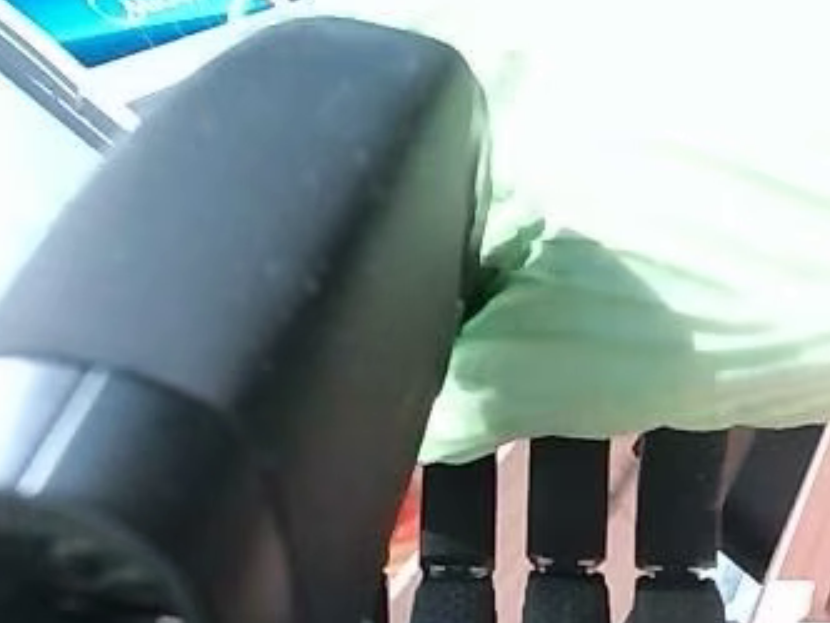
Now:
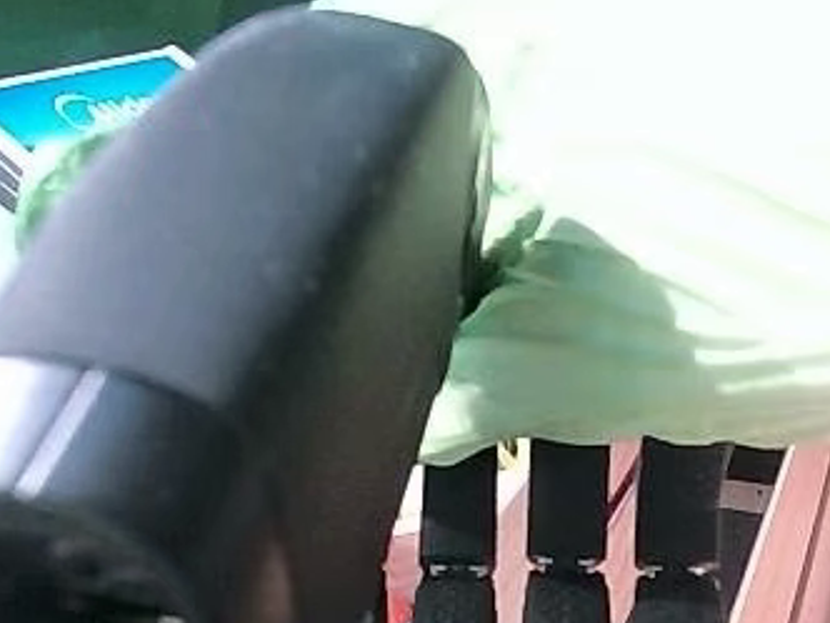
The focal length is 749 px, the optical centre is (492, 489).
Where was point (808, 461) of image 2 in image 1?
out of view
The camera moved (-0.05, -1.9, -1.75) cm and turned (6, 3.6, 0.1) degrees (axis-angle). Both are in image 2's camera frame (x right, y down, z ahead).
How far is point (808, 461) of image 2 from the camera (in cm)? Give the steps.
In image 1: out of view, so can't triangulate
Estimated depth ≈ 61.9 cm
